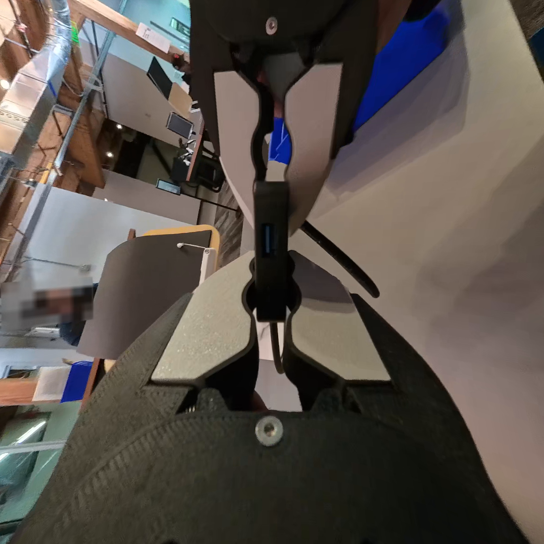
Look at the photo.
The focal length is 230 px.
Q: Point (510, 125) to the black switch located at (271, 235), how far, in centimetres? Round it. Write numbers in words.
A: Twenty-eight centimetres
Q: distance from point (48, 231) to point (197, 276), in centimetres? Round it. Write numbers in words.
A: Five hundred centimetres
Q: What is the distance between the camera and the black switch located at (271, 235), in centimetres? Round it. Write numbers in words.
A: Nine centimetres
Q: Please compute the straight-line distance between point (446, 117) and point (340, 312). Report lengths in centimetres. Round it. Write numbers in words.
A: Thirty-one centimetres
